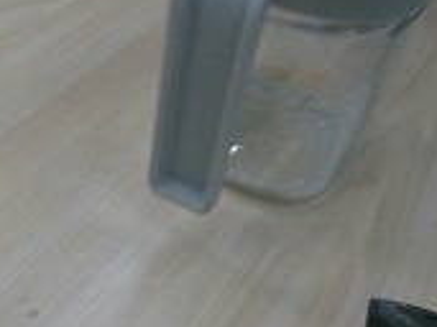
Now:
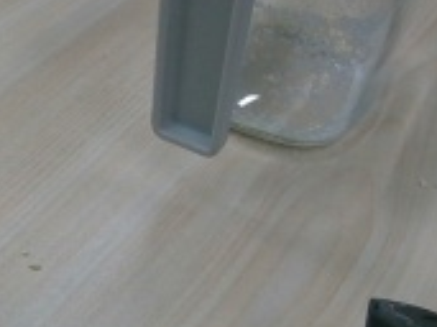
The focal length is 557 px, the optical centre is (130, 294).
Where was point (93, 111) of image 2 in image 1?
[89, 158]
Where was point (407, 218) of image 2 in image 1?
[384, 273]
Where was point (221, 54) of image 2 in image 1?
[216, 124]
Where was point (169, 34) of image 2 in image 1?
[169, 103]
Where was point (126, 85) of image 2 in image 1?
[121, 134]
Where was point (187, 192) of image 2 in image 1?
[179, 242]
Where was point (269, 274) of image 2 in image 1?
[256, 325]
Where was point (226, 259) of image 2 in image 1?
[215, 309]
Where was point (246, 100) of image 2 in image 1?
[235, 153]
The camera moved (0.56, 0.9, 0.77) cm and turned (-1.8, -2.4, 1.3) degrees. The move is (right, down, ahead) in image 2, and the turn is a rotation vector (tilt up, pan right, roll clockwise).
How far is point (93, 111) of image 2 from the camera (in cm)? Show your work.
Match in image 1: (89, 158)
Lens distortion: small
Corrected for the turn = (89, 158) rotated by (1.8, 2.4, -1.3) degrees = (109, 140)
Parallax in y = 140 − 111 = 29 px
Pixels from centre = 140 − 294 = -154 px
Depth = (focal length × move down − pixels from centre × move ahead) ÷ parallax = (557 × 0.9 − (-154) × 0.77) ÷ 29 = (501.3 − (-118.58)) ÷ 29 = 619.88 ÷ 29 = 21.4 cm
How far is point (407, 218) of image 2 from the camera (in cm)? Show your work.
Match in image 1: (384, 273)
Lens distortion: small
Corrected for the turn = (384, 273) rotated by (1.8, 2.4, -1.3) degrees = (412, 249)
Parallax in y = 249 − 218 = 31 px
Pixels from centre = 249 − 294 = -45 px
Depth = (focal length × move down − pixels from centre × move ahead) ÷ parallax = (557 × 0.9 − (-45) × 0.77) ÷ 31 = (501.3 − (-34.65)) ÷ 31 = 535.95 ÷ 31 = 17.3 cm
